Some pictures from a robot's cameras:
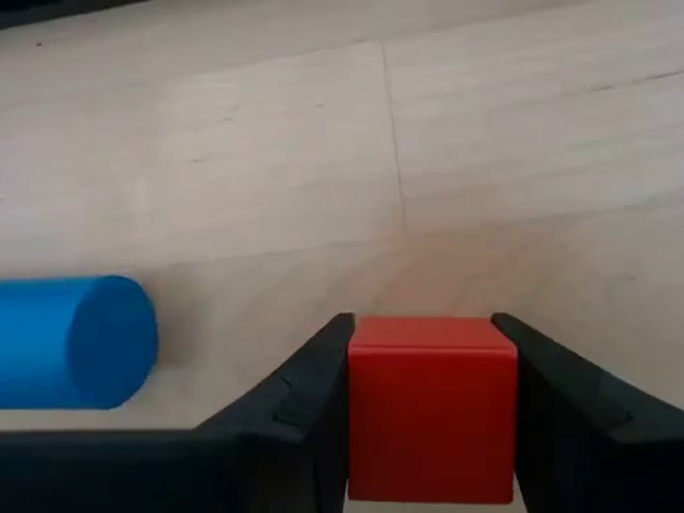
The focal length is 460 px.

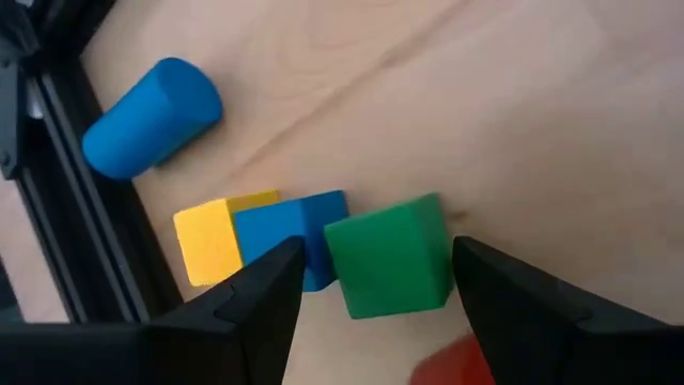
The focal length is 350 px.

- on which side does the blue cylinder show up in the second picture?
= left
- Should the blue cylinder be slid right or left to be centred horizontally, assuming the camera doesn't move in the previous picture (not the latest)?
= right
